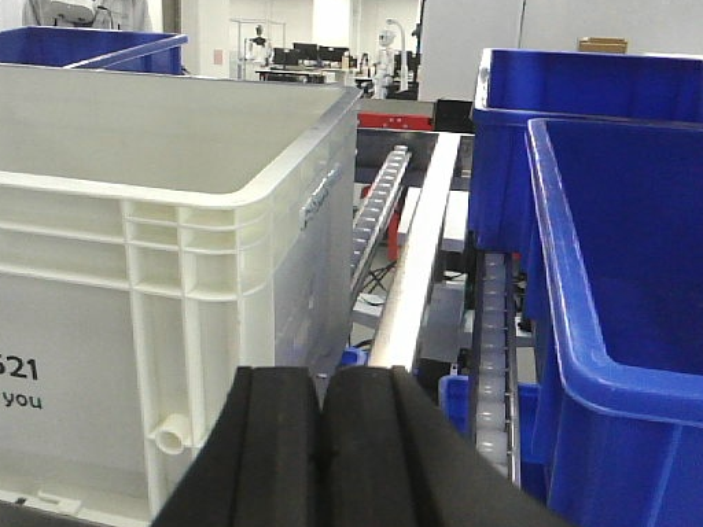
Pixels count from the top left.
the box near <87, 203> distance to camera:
0.32 m
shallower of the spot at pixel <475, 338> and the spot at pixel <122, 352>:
the spot at pixel <122, 352>
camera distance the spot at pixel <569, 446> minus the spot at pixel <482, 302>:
-0.40 m
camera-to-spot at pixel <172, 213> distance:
0.32 m
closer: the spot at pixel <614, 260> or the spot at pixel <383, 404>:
the spot at pixel <383, 404>
